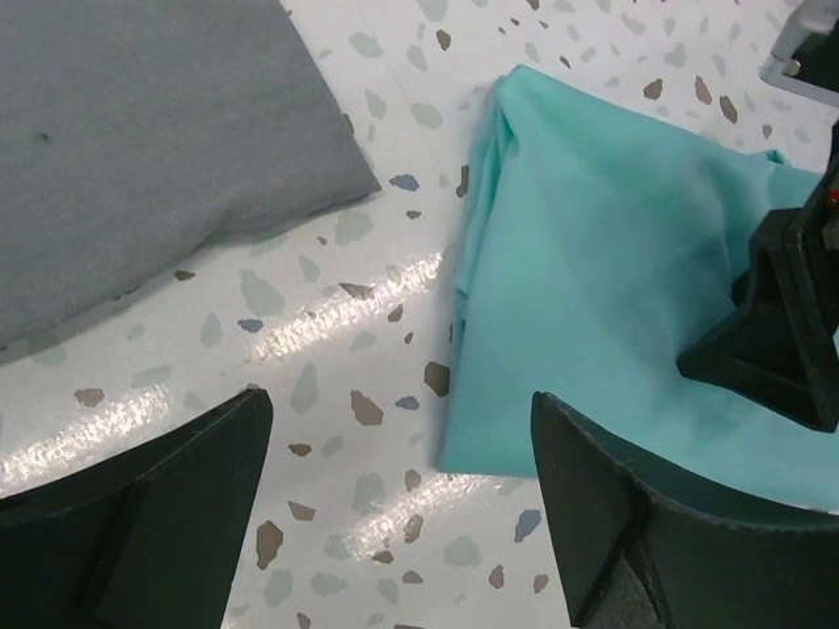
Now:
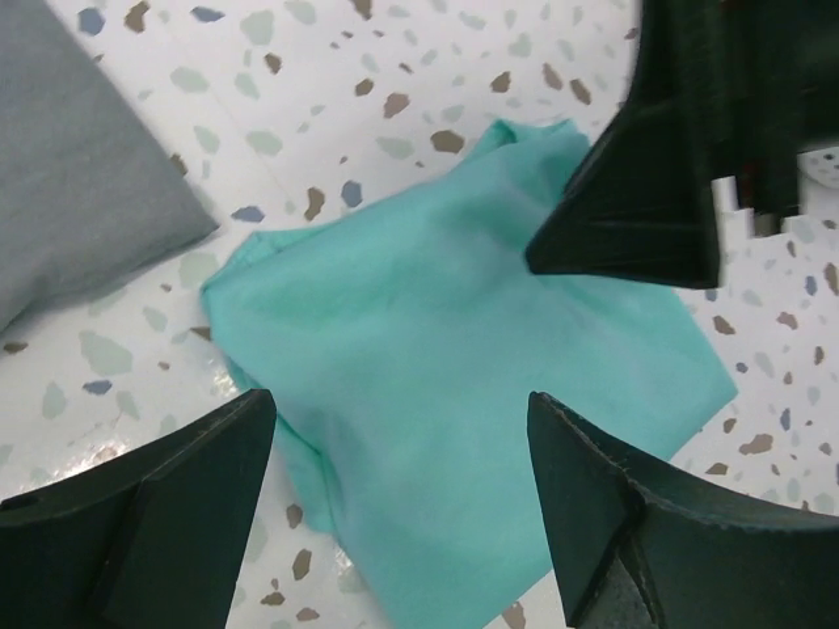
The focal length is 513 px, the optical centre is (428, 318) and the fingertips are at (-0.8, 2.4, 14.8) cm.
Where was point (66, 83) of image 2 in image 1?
[266, 32]
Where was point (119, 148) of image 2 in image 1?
[306, 100]
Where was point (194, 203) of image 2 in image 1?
[363, 163]
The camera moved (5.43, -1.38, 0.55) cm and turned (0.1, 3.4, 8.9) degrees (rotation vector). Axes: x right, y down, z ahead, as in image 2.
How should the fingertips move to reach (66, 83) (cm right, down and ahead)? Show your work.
Match in image 1: (266, 32)
Lens distortion: small
Without the rotation = (266, 32) rotated by (-0.1, -3.4, -8.9) degrees = (188, 58)
Parallax in x = 188 - 66 = 122 px
Pixels from centre = 188 - 428 = -240 px
Depth = (focal length * move right - pixels from centre * move ahead) / parallax = (513 * 5.43 - (-240) * 0.55) / 122 = (2785.59 - (-132)) / 122 = 2917.59 / 122 = 23.9 cm
Right of the camera ~ -17.1 cm
Down from the camera ~ -11.1 cm
From the fingertips = (right, down, depth) - fingertips = (-17.1, -11.1, 23.9) - (-0.8, 2.4, 14.8) = (-16.3, -13.5, 9.1) cm
Would the fingertips close on that exact spot? no
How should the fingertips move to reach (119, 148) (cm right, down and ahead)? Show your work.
Match in image 1: (306, 100)
Lens distortion: small
Without the rotation = (306, 100) rotated by (-0.1, -3.4, -8.9) degrees = (241, 121)
Parallax in x = 241 - 119 = 122 px
Pixels from centre = 241 - 428 = -187 px
Depth = (focal length * move right - pixels from centre * move ahead) / parallax = (513 * 5.43 - (-187) * 0.55) / 122 = (2785.59 - (-102.85)) / 122 = 2888.44 / 122 = 23.7 cm
Right of the camera ~ -14.4 cm
Down from the camera ~ -8.0 cm
From the fingertips = (right, down, depth) - fingertips = (-14.4, -8.0, 23.7) - (-0.8, 2.4, 14.8) = (-13.6, -10.4, 8.9) cm
Would the fingertips close on that exact spot? no
